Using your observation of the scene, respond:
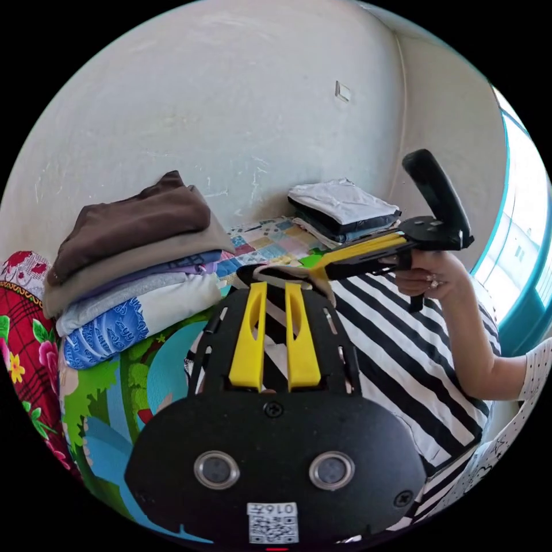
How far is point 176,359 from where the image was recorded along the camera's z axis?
24.1 centimetres

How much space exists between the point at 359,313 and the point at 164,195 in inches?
21.27

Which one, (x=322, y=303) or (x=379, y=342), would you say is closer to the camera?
(x=322, y=303)

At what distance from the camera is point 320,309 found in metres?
0.093

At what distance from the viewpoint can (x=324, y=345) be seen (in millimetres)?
73

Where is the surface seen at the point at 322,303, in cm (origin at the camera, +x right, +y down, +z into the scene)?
(2.8, 1.4, 9.8)

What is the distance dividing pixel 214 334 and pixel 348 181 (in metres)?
0.888

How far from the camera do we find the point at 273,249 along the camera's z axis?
55.6cm

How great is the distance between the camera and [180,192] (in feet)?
1.030

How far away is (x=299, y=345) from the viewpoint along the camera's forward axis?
74 millimetres

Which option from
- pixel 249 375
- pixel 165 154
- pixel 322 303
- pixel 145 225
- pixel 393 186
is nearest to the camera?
pixel 249 375

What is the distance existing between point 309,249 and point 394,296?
12.49 inches

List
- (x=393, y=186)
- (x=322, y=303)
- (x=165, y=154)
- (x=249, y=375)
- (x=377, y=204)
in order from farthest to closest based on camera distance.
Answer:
1. (x=393, y=186)
2. (x=377, y=204)
3. (x=165, y=154)
4. (x=322, y=303)
5. (x=249, y=375)

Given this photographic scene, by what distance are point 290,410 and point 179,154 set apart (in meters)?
0.652

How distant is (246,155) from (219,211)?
248 mm

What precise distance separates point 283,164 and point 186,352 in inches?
30.17

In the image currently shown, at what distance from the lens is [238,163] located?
510 mm

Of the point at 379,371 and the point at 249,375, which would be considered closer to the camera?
the point at 249,375

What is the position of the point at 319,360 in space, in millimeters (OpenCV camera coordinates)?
(19, 36, 67)

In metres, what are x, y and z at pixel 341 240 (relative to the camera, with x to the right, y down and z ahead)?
(0.215, -0.137, 0.515)

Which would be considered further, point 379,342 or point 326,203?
point 326,203

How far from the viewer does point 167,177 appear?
0.374 m

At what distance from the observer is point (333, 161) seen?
2.435 ft
